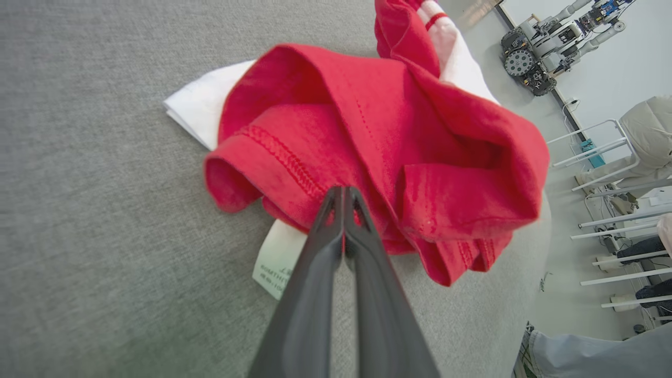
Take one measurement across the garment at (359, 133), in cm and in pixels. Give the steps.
Physical size: about 13.3 cm
Edge pixels: (315, 46), (436, 282)
Apparent size = sqrt((436 - 315)^2 + (282 - 46)^2) = 265 px
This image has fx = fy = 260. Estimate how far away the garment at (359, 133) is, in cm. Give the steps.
Distance from the camera = focal length * physical size / apparent size = 260 * 13.3 / 265 = 13.0 cm
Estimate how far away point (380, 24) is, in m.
0.16
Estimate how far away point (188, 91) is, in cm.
12.7
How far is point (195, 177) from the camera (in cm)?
11.6
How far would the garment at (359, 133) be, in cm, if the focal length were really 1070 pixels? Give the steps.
Distance from the camera = focal length * physical size / apparent size = 1070 * 13.3 / 265 = 53.7 cm
